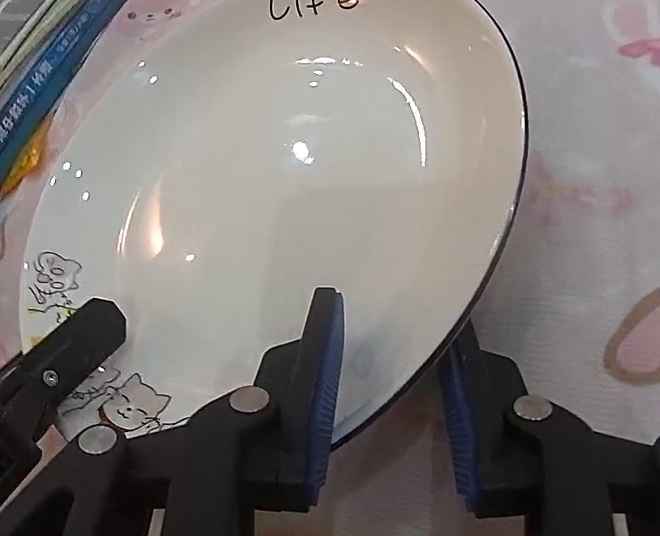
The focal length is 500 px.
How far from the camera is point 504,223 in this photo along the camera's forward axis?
10.7 centimetres

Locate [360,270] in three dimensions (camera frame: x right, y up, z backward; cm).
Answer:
(0.9, -0.1, -14.4)

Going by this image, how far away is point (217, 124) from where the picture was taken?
0.197m

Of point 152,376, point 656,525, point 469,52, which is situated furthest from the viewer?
point 152,376

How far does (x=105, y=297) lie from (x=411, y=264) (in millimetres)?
124

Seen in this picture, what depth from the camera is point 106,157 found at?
0.667 feet

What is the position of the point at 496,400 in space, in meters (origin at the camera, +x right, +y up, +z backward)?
(0.029, -0.025, -0.084)

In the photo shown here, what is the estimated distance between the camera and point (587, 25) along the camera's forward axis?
0.150m

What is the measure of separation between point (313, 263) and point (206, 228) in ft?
0.167

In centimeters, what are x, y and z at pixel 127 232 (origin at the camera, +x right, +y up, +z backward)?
(-8.5, 1.2, -19.8)

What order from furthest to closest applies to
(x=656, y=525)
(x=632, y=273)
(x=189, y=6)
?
(x=189, y=6), (x=632, y=273), (x=656, y=525)

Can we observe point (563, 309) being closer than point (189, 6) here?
Yes

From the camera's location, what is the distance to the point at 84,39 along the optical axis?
13.01 inches

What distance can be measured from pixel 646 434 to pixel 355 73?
0.151m

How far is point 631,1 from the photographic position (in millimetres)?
144

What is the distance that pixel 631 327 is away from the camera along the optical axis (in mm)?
109

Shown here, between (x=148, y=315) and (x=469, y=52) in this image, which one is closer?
(x=469, y=52)

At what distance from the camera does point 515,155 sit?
112 mm

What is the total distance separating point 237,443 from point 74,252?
0.153 metres

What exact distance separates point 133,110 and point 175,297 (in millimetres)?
92

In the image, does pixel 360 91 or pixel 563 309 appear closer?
pixel 563 309

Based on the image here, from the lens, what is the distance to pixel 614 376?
107 mm

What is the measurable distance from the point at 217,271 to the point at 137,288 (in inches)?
1.53
